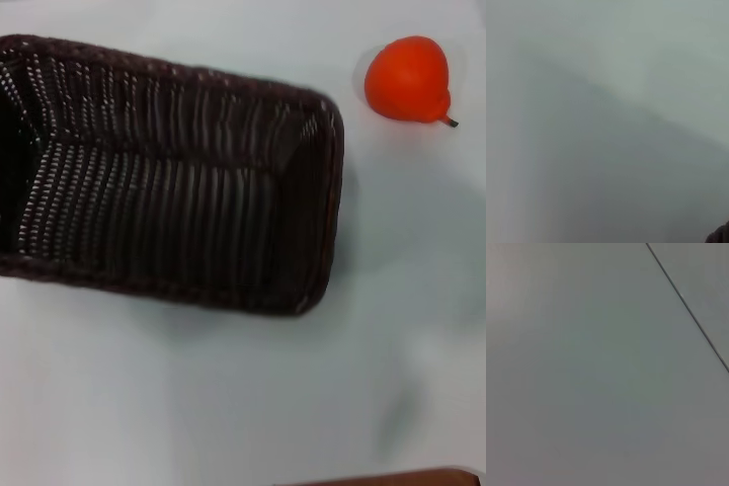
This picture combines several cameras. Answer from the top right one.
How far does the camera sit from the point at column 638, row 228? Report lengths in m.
0.342
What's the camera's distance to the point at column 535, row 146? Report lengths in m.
0.330
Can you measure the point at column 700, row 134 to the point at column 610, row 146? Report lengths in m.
0.070
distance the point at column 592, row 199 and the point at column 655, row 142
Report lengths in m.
0.060
